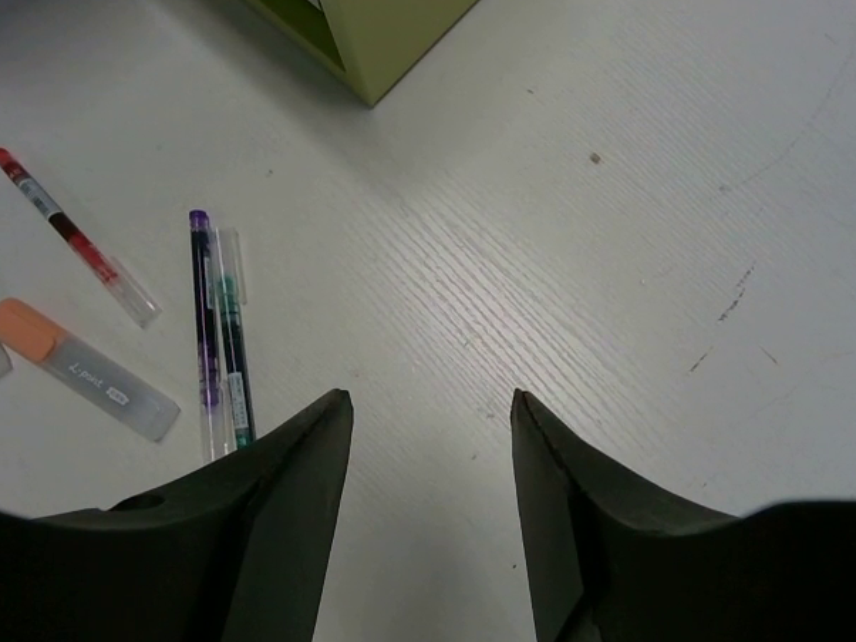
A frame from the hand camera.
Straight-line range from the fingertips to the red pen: twenty-six centimetres.
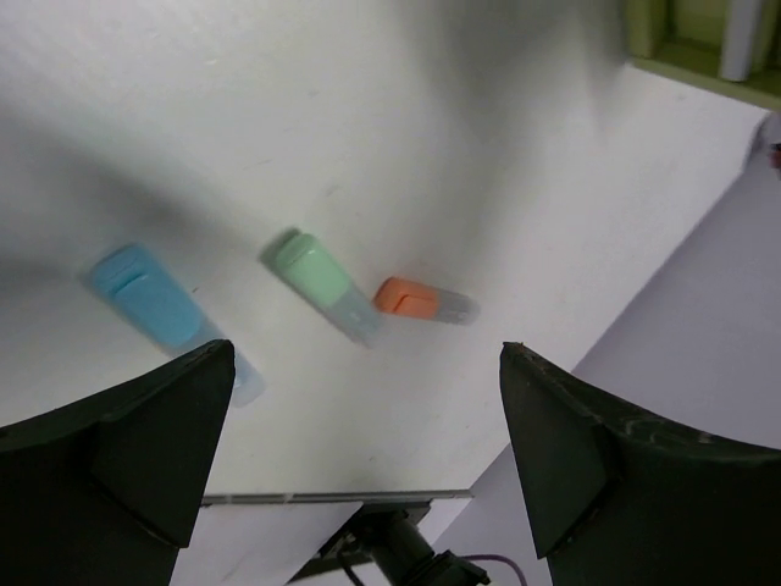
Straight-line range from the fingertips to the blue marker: ten centimetres.
